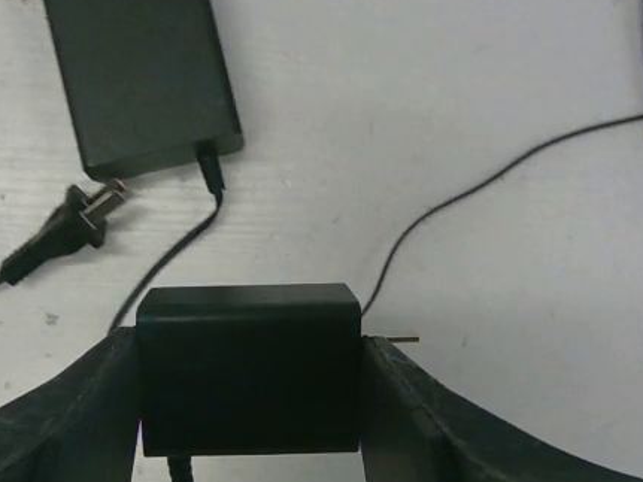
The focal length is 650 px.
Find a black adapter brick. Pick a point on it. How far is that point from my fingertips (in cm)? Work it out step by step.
Where the fingertips would meet: pixel (249, 344), depth ~ 14.9 cm
Black adapter brick: pixel (149, 100), depth ~ 22.3 cm
Forward = object depth - fingertip depth = 22.3 - 14.9 = 7.4 cm
Right of the fingertips ~ -3.6 cm
Down from the fingertips ~ -7.5 cm
Straight-line distance = sqrt(forward**2 + right**2 + down**2) = sqrt(7.4**2 + (-3.6)**2 + (-7.5)**2) = 11.1 cm
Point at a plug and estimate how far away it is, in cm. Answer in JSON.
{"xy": [75, 227], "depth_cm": 23.4}
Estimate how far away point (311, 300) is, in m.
0.142
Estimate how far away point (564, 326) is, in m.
0.266
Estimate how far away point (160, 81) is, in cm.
22.3
